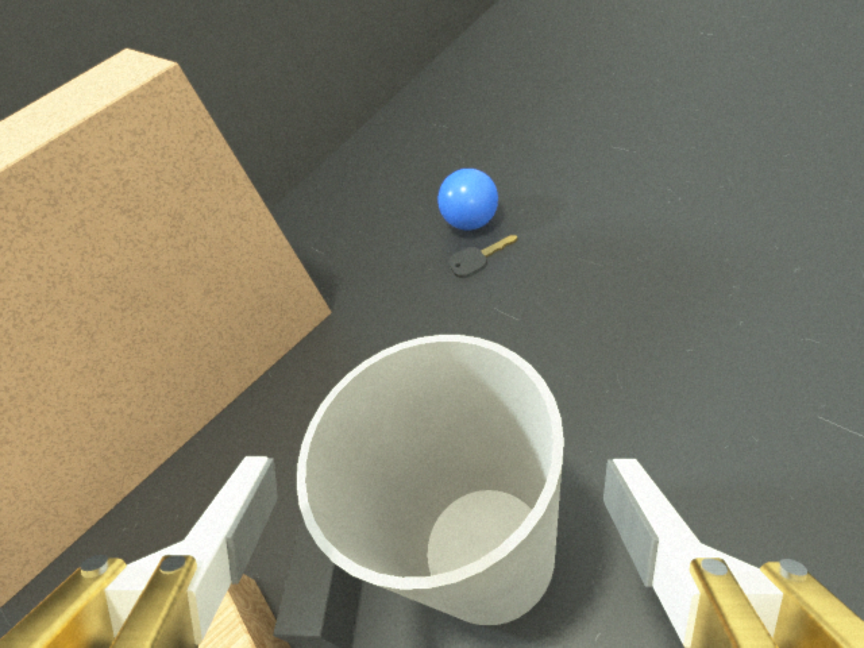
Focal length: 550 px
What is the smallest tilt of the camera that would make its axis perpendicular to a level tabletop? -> 43 degrees
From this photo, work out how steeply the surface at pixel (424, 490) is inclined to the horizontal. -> 83 degrees
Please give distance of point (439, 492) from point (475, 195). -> 8.0 inches
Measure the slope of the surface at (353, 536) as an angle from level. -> 83 degrees
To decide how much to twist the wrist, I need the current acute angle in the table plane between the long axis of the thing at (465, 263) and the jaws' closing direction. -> 23 degrees
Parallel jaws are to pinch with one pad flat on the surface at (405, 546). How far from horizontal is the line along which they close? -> 7 degrees
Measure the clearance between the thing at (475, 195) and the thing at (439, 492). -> 7.1 inches
